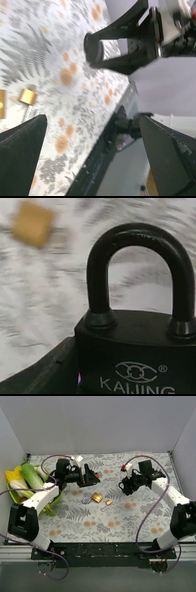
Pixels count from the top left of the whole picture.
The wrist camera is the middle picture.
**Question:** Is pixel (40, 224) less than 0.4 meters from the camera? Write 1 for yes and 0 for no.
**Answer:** 1

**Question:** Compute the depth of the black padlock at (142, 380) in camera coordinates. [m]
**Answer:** 0.132 meters

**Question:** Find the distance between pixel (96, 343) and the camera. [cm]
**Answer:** 13.4 centimeters

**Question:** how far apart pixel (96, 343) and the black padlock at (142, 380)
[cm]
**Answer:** 2.3 centimeters

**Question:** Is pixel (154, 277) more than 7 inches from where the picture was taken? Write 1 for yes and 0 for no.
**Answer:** 1

